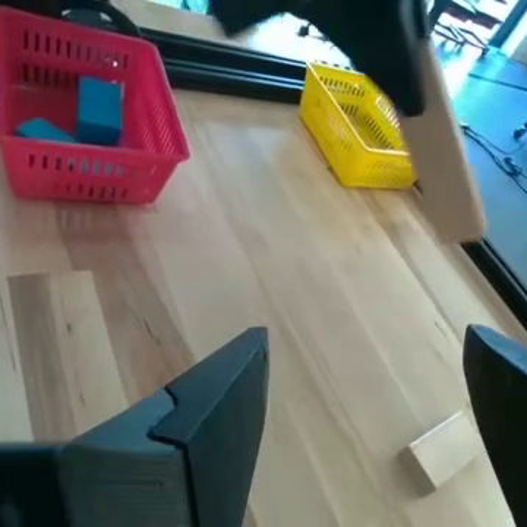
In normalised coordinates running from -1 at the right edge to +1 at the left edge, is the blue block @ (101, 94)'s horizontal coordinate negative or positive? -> positive
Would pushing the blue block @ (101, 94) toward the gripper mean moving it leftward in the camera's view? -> no
